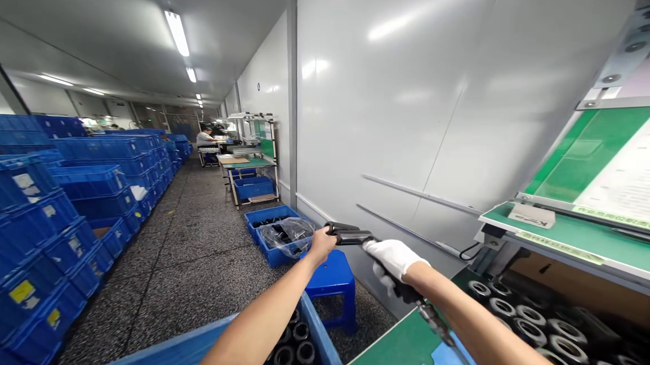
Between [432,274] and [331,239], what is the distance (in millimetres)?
284

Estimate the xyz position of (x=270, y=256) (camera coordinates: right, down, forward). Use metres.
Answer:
(-0.485, 0.880, 1.567)

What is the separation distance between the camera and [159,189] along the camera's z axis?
10.364ft

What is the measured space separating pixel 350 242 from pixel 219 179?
4.73 m

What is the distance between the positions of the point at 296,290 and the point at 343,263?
0.79 m

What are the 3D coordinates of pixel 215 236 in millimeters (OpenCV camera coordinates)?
(-1328, 867, 2127)

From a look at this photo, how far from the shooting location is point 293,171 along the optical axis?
2.14m

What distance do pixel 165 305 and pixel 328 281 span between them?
1329mm

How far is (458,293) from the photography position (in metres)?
0.22

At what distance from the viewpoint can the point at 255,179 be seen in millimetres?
2933

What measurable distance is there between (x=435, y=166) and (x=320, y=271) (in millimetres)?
971

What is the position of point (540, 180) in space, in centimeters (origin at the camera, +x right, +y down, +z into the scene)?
(61.6, -0.6, 49.3)

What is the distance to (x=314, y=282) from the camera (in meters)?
0.96

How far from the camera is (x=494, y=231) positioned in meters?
0.44

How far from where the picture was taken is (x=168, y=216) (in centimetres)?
268.3

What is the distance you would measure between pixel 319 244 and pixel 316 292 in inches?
28.78

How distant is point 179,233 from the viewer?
2.25 m

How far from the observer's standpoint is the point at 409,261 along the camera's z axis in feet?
0.91
